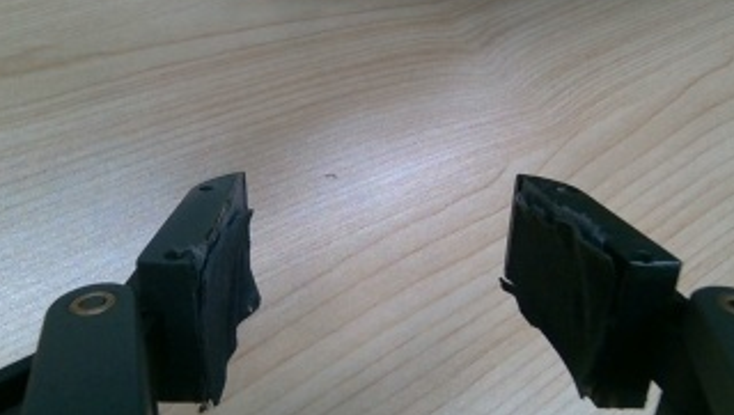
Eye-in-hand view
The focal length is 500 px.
Distance of pixel (x=193, y=97) from the lens? Reply in plain English. -> The z-distance from the camera to pixel (x=193, y=97) is 15.9 cm.
Say the depth of pixel (x=145, y=115). Reply in plain English. -> In camera coordinates, pixel (x=145, y=115) has a depth of 15.1 cm.
How far off is pixel (x=92, y=214) from whoever took this picture? Reply in plain English. -> Relative to the camera, pixel (x=92, y=214) sits at a depth of 13.8 cm.
How far does pixel (x=271, y=200) lie from the point of view of this shot? Reply in plain English. -> Pixel (x=271, y=200) lies at roughly 15.8 cm from the camera.
How far does the camera sit from pixel (x=294, y=285)? Reply in plain English. -> Pixel (x=294, y=285) lies at roughly 15.2 cm from the camera.
How far does the camera sit from pixel (x=310, y=246)? Reply in plain English. -> Relative to the camera, pixel (x=310, y=246) sits at a depth of 15.8 cm.
